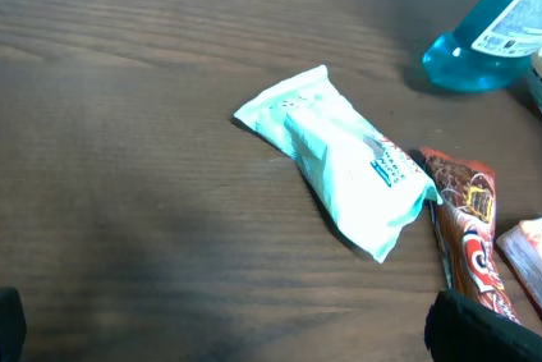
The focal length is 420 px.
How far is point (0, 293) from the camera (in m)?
0.09
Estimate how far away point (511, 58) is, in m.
0.28
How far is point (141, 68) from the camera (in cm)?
29.0
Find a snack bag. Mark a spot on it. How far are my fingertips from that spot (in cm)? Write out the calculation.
Where the fingertips would meet: pixel (218, 312), depth ~ 9.5 cm
Snack bag: pixel (371, 184), depth ~ 22.9 cm
Ahead = object depth - fingertip depth = 22.9 - 9.5 = 13.4 cm
Right of the fingertips ~ 8.3 cm
Down from the fingertips ~ -2.3 cm
Straight-line distance = sqrt(ahead**2 + right**2 + down**2) = sqrt(13.4**2 + 8.3**2 + (-2.3)**2) = 15.9 cm
